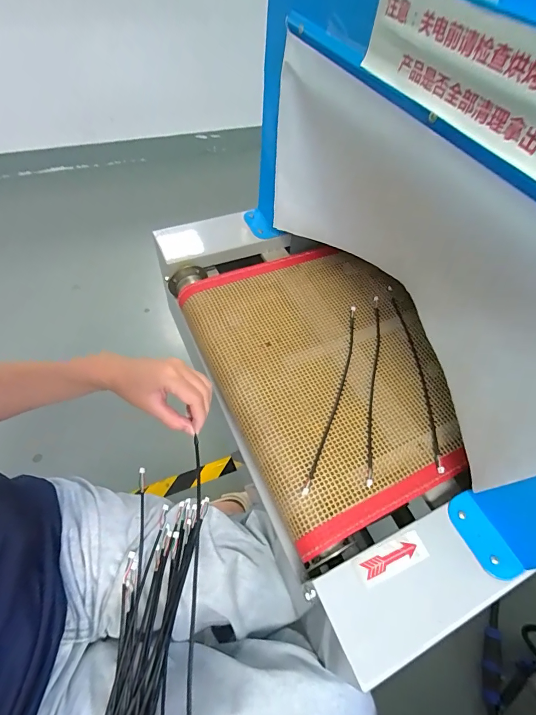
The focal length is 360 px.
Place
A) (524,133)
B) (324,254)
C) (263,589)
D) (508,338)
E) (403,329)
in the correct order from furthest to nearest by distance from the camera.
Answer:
(324,254), (403,329), (263,589), (508,338), (524,133)

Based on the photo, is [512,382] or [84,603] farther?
[84,603]

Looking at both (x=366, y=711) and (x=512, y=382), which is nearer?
(x=512, y=382)

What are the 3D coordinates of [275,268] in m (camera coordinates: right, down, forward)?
(0.012, -0.144, 0.590)

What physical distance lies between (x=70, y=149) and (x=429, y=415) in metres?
2.24

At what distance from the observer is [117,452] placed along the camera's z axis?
1.12 meters

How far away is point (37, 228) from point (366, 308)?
7.006 feet

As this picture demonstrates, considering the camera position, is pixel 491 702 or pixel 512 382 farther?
pixel 491 702

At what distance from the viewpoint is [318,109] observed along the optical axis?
415 mm

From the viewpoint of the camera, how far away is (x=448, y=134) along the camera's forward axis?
0.27 meters

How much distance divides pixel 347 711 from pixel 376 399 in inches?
12.85

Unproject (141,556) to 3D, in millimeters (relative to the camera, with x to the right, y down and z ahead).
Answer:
(-139, 218, 401)

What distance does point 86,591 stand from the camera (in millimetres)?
386

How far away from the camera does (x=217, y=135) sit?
2.12 metres

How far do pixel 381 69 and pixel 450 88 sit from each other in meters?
0.08

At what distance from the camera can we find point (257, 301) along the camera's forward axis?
548mm

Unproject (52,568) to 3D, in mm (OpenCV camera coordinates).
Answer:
(-216, 211, 366)

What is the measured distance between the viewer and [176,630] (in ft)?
1.41

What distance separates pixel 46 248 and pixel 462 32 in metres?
2.32

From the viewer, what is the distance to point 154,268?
7.426 feet

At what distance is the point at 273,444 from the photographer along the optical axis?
41.6cm

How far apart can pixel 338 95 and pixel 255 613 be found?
1.969 ft

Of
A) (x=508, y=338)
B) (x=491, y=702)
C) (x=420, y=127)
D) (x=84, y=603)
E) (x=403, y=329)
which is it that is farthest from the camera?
(x=491, y=702)
